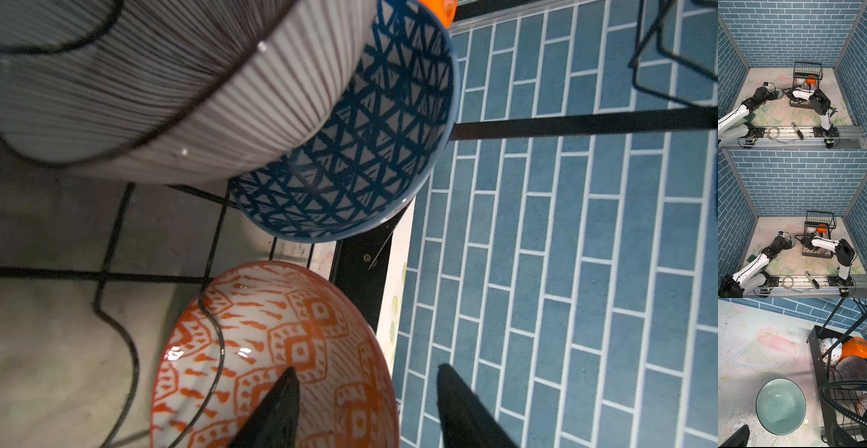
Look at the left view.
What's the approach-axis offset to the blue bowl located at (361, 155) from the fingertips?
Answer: ~9.9 centimetres
